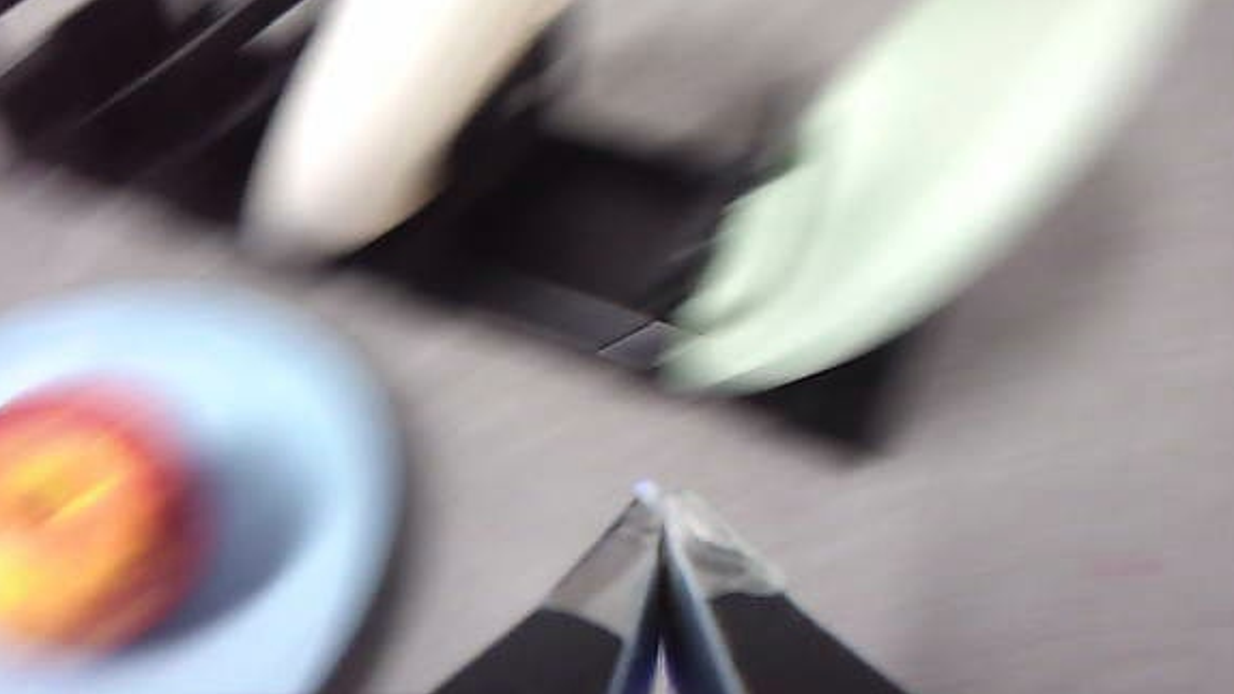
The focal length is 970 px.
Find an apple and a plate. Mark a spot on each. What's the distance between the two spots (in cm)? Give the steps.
Apple: at (65, 512), depth ≈ 25.9 cm
Plate: at (327, 467), depth ≈ 33.0 cm
Offset in the image plane ≈ 4.5 cm
Depth offset = 33.0 − 25.9 = 7.1 cm
Straight-line distance = √(offset in the image plane² + depth offset²) = √(4.5² + 7.1²) = 8.4 cm
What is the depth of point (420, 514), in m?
0.332
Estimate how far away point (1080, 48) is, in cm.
25.3
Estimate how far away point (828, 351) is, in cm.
26.1
